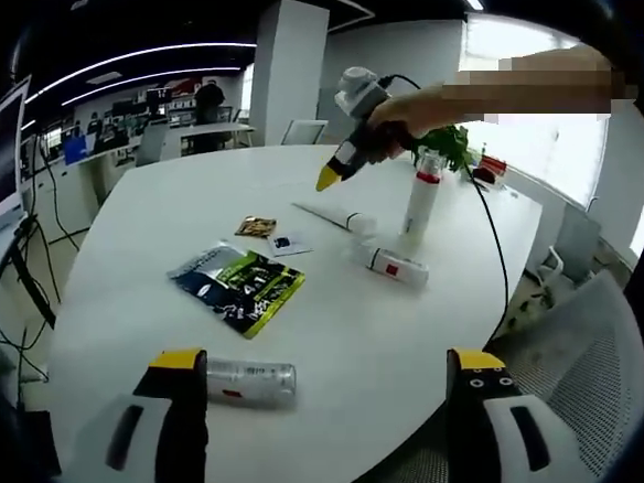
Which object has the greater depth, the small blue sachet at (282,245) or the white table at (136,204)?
The white table
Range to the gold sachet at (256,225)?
About 16.1 in
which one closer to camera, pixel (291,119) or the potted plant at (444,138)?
The potted plant at (444,138)
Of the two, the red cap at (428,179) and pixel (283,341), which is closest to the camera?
Pixel (283,341)
